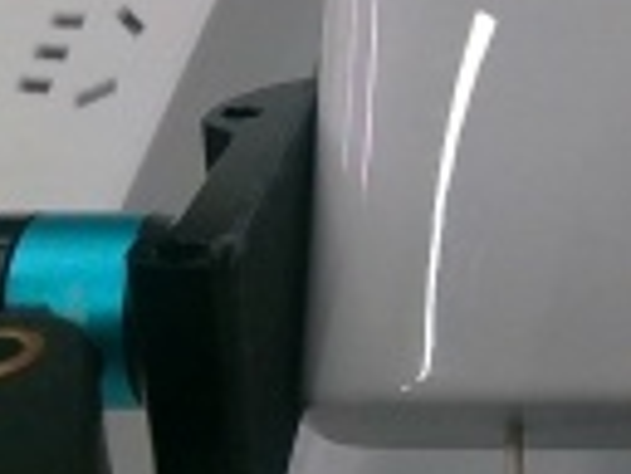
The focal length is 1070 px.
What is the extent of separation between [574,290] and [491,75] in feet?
0.06

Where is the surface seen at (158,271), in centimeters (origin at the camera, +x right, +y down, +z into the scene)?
(-0.9, 0.2, 6.7)

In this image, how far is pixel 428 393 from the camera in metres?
0.08

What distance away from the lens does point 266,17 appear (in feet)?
0.60

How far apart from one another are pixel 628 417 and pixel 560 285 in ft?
0.04

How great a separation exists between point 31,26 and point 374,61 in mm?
123

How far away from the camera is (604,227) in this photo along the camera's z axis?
77 mm

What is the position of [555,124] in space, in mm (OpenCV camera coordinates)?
(19, -9, 81)

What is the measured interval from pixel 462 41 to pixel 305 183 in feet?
0.06

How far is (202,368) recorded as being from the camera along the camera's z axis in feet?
0.22

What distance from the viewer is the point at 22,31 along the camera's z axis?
0.19 m

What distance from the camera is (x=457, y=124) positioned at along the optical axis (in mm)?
82

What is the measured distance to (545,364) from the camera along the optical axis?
7.5 cm

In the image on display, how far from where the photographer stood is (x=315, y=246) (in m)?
0.08

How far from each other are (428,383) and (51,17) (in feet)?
0.45

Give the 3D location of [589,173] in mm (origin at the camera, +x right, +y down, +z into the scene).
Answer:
(21, -5, 79)

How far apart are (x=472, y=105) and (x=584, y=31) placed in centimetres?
1.1

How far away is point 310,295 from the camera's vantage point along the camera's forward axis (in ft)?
0.27
